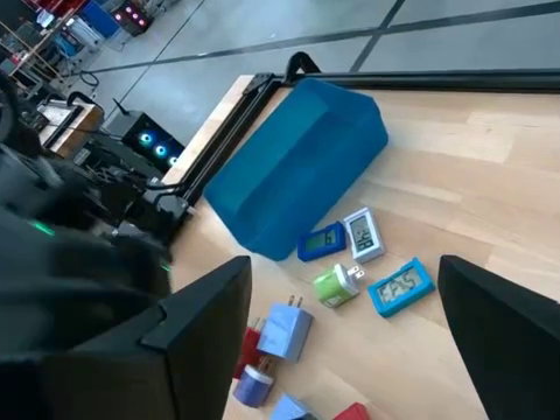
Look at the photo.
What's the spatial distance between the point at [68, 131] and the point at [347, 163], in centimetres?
I get 165.0 cm.
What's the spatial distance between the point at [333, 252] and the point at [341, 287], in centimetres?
I get 6.9 cm.
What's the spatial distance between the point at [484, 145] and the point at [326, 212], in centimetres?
I get 21.3 cm.
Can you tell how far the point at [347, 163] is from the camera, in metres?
About 0.491 m.
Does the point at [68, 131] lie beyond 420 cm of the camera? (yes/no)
No
